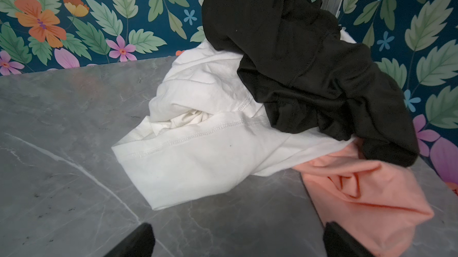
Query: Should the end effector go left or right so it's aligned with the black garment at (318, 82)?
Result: right
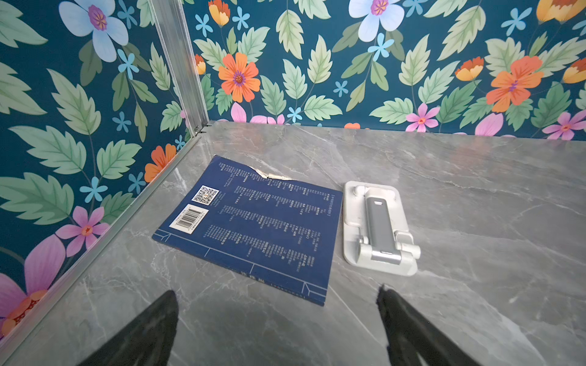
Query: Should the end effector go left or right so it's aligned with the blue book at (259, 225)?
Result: left
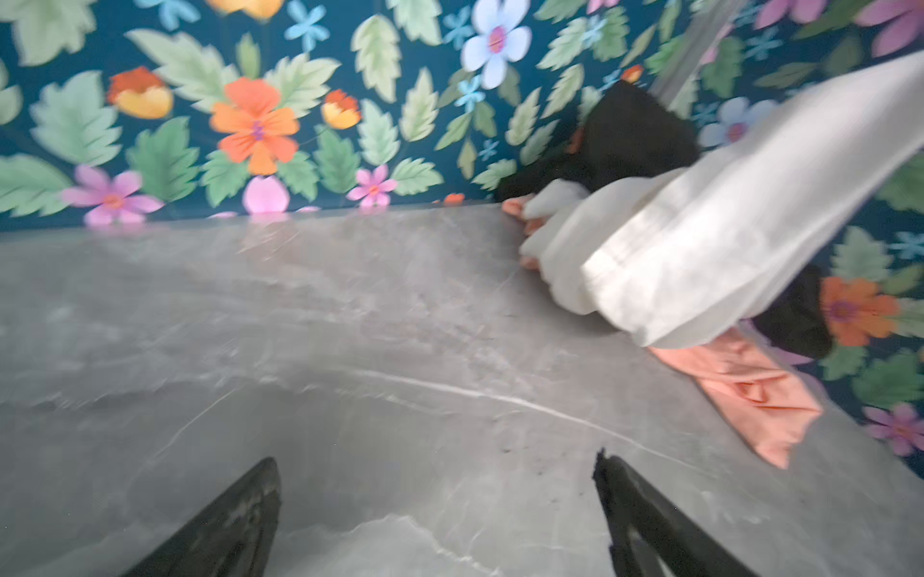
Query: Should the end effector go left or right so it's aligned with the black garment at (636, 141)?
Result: right
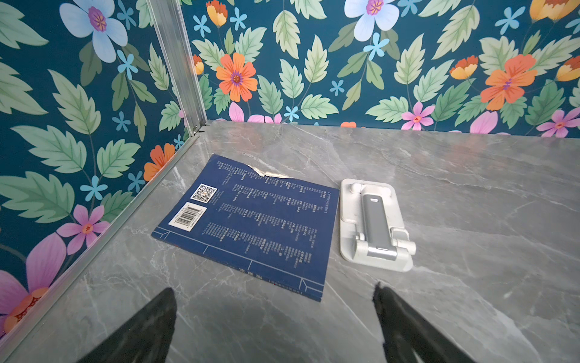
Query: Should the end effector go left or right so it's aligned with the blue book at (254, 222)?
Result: left
